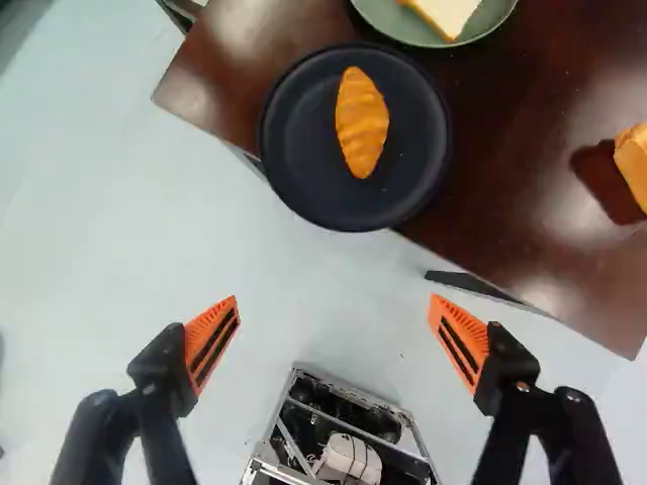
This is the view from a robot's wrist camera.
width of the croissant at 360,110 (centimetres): 7
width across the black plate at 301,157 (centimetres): 26
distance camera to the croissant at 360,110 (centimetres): 30
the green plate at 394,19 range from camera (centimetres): 33
